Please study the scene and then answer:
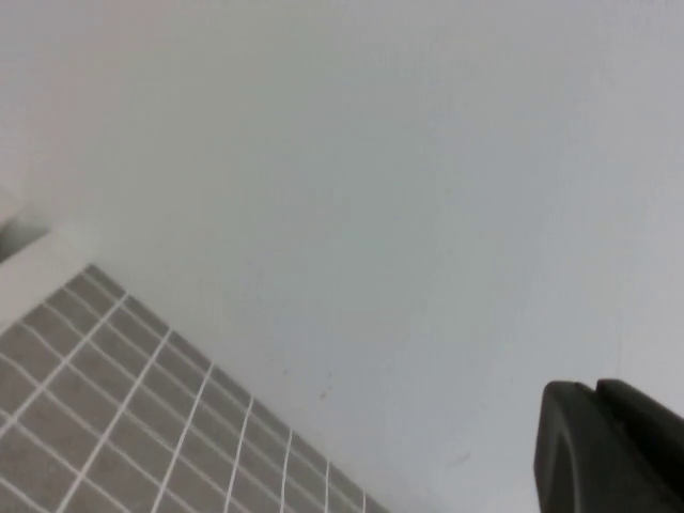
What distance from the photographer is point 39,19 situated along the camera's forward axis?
50.5 cm

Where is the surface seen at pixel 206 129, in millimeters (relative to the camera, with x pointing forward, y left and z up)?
(531, 108, 112)

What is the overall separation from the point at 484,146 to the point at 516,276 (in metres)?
0.118

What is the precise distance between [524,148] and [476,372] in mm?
209

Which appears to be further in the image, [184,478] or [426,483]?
[426,483]

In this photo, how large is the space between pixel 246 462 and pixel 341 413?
0.114 metres

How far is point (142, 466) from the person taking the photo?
43.8 cm

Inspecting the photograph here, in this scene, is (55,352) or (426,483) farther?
(426,483)

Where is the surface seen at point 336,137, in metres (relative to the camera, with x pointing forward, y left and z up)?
(0.526, 0.002, 0.105)

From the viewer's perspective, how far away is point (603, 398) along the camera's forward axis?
0.101m

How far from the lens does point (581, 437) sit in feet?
0.290

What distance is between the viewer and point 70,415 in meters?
0.424

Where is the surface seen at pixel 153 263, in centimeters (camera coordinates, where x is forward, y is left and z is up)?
(58.0, 16.6, 0.2)

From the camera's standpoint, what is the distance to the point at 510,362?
23.29 inches

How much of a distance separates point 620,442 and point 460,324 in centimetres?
49.9

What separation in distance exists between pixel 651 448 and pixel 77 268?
0.559 m

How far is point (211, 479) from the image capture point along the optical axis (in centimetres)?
48.5

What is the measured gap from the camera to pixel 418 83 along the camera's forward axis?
506mm

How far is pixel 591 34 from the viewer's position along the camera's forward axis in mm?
481

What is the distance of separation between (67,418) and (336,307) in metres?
0.244
